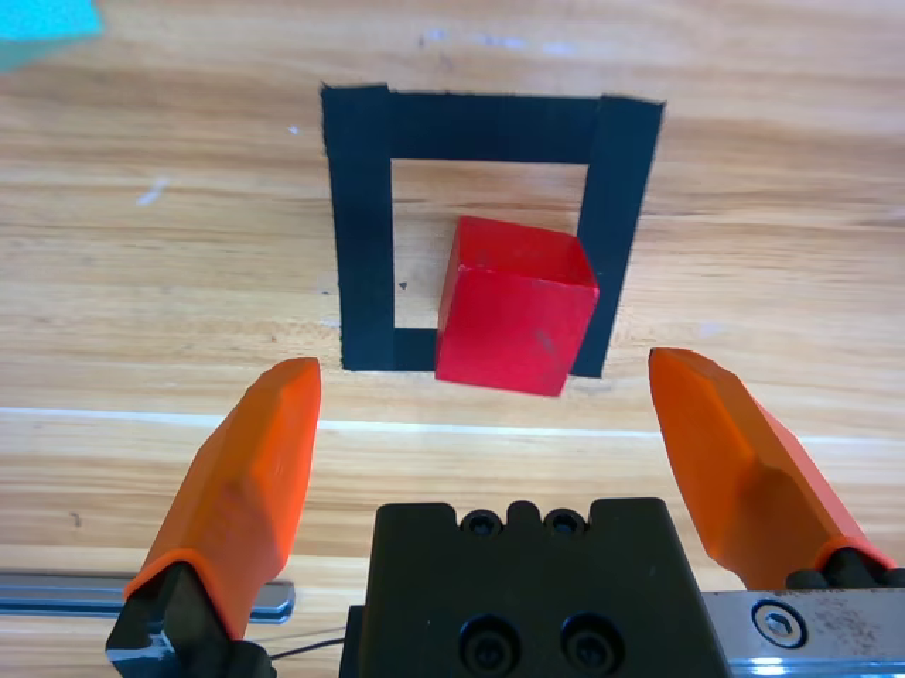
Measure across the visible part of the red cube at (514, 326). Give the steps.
True span ≈ 5.2 cm
Endpoints: (504, 387), (531, 228)
Span in the image = sqrt((531 - 504)^2 + (387 - 228)^2) = 161 px
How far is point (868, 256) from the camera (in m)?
0.191
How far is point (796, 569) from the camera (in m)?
0.092
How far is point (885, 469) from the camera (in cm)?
24.7
